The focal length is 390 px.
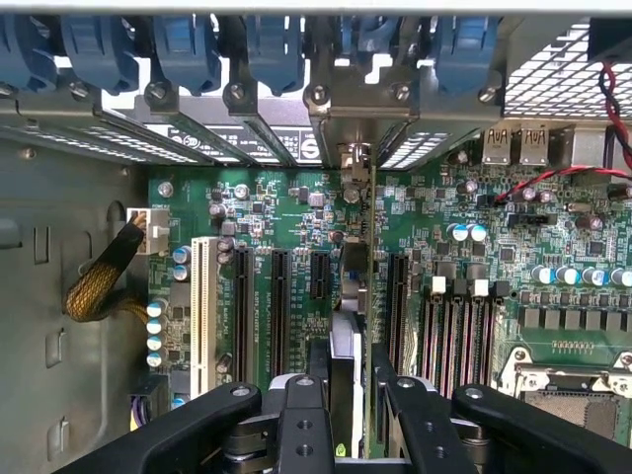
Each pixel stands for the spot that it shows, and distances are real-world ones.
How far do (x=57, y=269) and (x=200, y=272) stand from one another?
6.3 centimetres

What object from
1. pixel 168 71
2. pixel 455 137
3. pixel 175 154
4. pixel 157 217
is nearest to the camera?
pixel 168 71

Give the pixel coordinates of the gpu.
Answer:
(357, 286)

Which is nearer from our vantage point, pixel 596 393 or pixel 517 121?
pixel 517 121

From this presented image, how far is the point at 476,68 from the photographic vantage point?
8.1 cm

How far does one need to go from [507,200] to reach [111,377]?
21.1cm

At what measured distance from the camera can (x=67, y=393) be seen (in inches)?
6.43

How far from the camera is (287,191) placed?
0.207 meters

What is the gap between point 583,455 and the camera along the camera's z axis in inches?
2.92

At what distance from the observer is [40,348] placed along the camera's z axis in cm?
14.8

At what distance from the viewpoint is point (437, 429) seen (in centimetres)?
8.2

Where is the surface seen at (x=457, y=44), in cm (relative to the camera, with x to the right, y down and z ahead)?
(2.9, -4.0, 7.8)

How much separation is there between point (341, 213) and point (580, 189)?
0.124 m

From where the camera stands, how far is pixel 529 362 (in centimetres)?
20.6

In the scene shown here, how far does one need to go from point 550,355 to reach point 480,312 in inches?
1.87

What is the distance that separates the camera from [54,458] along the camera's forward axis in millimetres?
157

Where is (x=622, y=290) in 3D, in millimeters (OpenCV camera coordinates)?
(161, 26, 201)

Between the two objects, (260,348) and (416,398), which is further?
(260,348)
